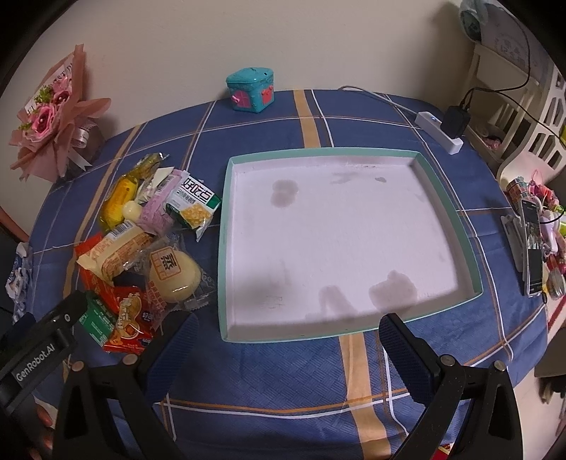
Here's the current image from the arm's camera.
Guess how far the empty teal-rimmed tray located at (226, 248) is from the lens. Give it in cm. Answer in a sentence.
The camera is 22.3 cm from the empty teal-rimmed tray located at (226, 248).
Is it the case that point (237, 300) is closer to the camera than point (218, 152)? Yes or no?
yes
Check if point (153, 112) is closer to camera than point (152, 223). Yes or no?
no
